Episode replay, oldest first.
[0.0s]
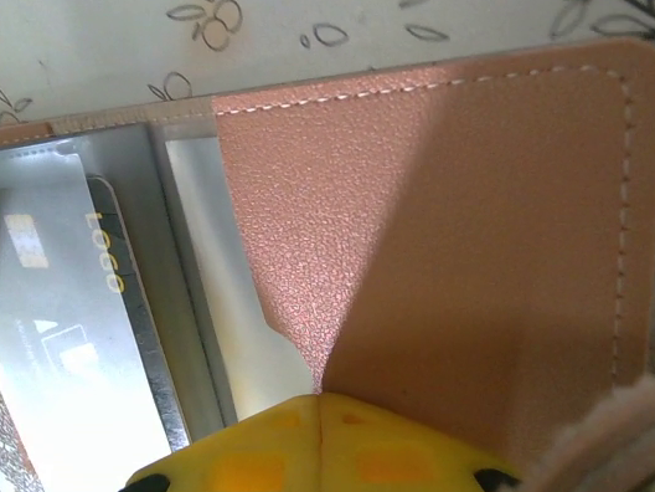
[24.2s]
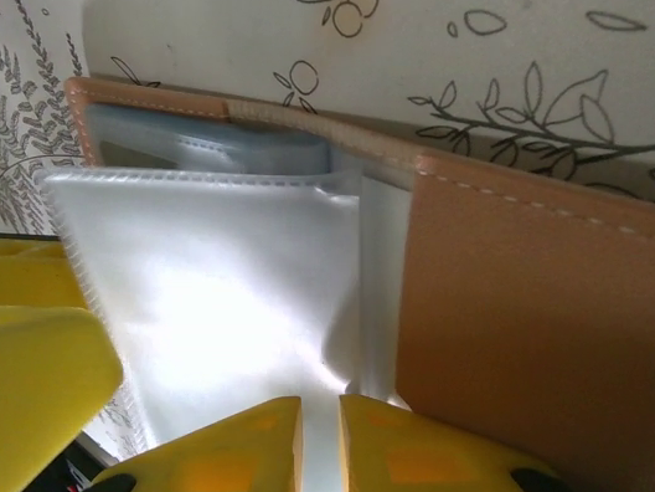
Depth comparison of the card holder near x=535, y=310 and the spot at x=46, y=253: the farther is the spot at x=46, y=253.
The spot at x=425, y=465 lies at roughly 7.0 cm from the camera.
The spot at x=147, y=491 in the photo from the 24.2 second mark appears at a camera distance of 6.0 cm.
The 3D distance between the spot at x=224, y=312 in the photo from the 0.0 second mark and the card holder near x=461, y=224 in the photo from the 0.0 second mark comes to 5.0 cm.
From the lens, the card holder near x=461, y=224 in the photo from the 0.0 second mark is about 6.6 cm away.
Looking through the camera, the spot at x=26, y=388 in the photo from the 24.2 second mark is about 6.9 cm away.
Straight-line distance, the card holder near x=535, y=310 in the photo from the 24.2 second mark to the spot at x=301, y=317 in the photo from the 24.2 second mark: 4.3 cm.
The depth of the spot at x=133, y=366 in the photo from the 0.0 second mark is 9.2 cm.
